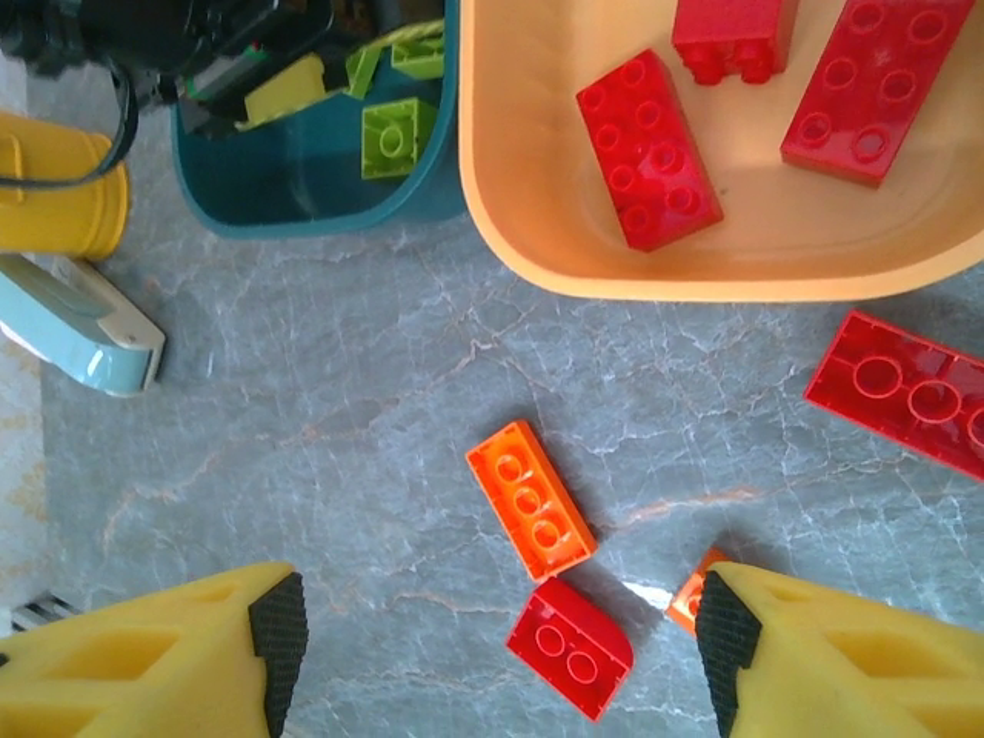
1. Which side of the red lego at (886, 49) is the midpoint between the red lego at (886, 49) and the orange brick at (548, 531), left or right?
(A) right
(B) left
B
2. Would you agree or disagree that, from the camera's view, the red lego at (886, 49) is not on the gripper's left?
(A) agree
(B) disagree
A
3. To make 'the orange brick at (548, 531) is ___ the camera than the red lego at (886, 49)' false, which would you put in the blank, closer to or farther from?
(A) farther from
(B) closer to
B
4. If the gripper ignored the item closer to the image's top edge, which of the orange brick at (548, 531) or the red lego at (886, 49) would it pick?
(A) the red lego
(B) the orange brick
B
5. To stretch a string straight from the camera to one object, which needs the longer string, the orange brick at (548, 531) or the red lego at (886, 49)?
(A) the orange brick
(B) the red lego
A
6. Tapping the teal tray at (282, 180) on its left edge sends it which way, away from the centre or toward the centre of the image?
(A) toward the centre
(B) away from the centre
A
